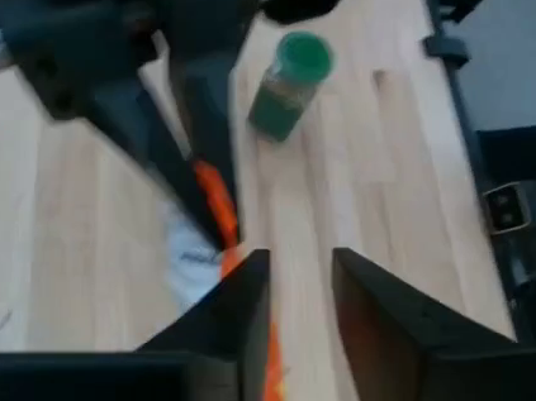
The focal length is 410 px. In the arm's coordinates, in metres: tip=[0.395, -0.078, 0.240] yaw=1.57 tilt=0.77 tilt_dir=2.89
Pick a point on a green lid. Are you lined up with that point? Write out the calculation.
Green lid: pixel (303, 51)
Where the gripper would land if lowered vertically: (205, 325)
Error right in the image ≈ 0.051 m
Error up in the image ≈ 0.187 m
Image right, in the arm's axes = (cos(yaw), sin(yaw)) = (cos(1.57), sin(1.57)) = (0.001, 1.000)
Image up, in the arm's axes = (-sin(yaw), cos(yaw)) = (-1.000, 0.001)
Move = error right · image right + error up · image up = 0.051 · (0.001, 1.000) + 0.187 · (-1.000, 0.001) = (-0.187, 0.051) m
New position = tip + move = (0.395, -0.078) + (-0.187, 0.051) = (0.208, -0.027) m
Length of the move = √((-0.187)² + 0.051²) = 0.194 m
Lined up (within 0.02 m)? 0.194 ≥ 0.02, so no
